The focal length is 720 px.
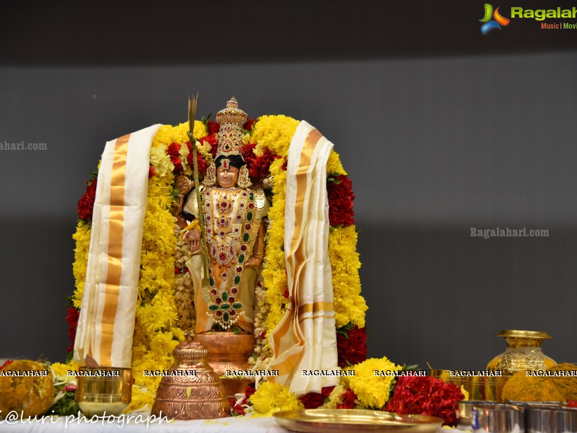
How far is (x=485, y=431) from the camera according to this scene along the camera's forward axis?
2.87 metres

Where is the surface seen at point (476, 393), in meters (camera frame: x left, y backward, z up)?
(-0.92, -3.54, -0.87)

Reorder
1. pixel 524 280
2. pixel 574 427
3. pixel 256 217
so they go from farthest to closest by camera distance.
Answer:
1. pixel 524 280
2. pixel 256 217
3. pixel 574 427

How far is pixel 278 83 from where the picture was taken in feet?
17.3

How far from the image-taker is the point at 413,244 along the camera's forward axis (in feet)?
16.8

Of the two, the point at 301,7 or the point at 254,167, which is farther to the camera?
the point at 301,7

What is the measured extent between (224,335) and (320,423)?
1.31 m

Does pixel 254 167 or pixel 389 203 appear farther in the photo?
pixel 389 203

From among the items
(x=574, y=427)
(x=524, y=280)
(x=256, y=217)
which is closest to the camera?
(x=574, y=427)

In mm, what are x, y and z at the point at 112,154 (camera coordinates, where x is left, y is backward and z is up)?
(1020, -4176, 359)

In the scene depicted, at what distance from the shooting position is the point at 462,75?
5.13 meters

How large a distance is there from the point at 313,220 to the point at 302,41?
187 centimetres

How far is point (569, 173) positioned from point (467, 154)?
69 centimetres

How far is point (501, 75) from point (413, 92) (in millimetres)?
616

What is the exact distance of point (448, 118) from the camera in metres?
5.15

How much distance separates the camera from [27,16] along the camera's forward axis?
5402mm

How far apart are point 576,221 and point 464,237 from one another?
0.75 meters

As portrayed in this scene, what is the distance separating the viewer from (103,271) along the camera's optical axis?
13.1 ft

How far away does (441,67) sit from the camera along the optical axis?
5153 mm

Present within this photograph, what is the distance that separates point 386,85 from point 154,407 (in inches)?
116

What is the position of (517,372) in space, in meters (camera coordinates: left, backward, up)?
(-1.11, -3.52, -0.76)

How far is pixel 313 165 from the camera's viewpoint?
4.00m

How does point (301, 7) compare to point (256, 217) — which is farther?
point (301, 7)
